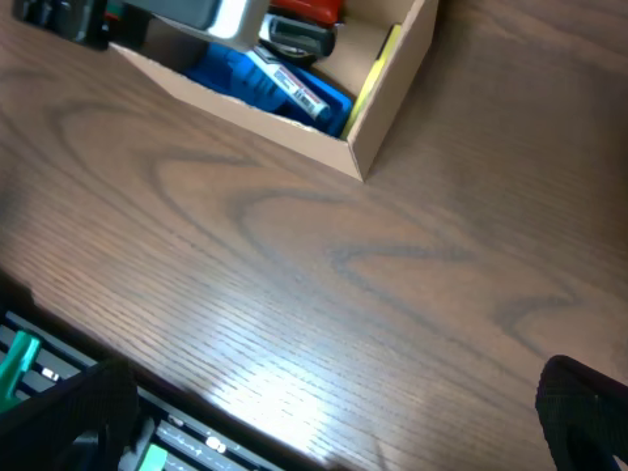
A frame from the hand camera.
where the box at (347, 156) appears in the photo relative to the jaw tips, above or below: above
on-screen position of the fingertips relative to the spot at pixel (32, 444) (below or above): above
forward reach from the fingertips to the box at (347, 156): 207 millimeters
